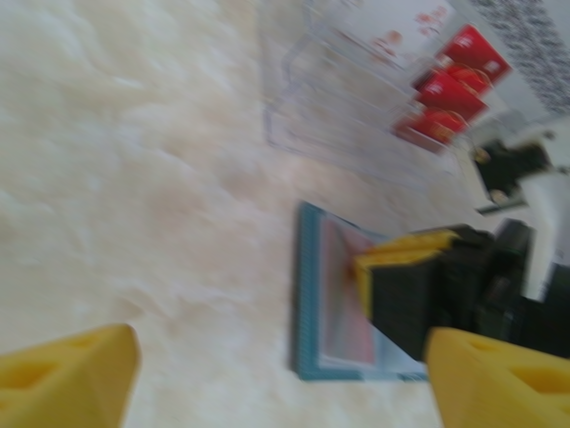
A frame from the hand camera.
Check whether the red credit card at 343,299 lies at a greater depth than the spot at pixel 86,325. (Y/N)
Y
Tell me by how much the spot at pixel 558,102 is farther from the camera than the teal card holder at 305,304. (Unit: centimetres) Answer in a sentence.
It's 50.9 centimeters farther away.
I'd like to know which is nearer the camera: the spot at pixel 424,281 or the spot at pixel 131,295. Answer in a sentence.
The spot at pixel 131,295 is nearer.
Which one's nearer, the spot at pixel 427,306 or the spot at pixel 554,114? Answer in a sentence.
The spot at pixel 427,306 is the nearer one.
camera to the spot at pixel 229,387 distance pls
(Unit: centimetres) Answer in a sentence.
That's 16.6 centimeters.
